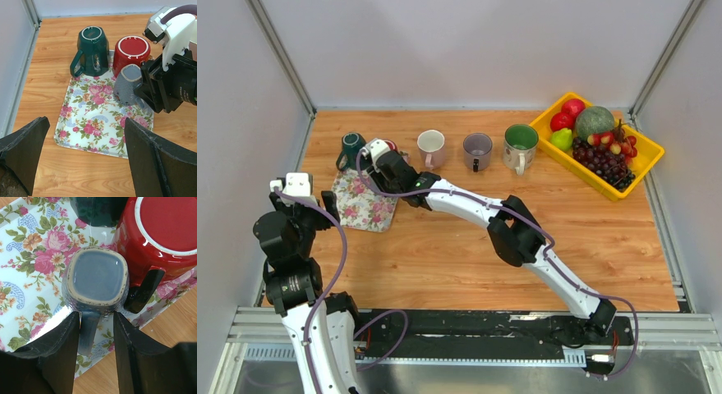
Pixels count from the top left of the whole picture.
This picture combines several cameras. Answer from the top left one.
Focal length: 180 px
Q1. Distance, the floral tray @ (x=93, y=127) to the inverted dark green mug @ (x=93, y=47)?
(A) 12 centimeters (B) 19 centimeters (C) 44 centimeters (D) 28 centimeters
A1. B

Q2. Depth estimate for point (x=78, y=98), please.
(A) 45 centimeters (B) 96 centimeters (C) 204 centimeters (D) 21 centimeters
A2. A

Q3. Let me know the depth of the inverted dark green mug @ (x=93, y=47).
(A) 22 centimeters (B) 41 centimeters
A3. B

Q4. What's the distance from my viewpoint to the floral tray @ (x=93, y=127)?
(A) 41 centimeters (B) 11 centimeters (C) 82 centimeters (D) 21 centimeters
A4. A

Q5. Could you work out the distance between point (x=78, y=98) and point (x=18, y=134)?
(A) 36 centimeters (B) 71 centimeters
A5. A

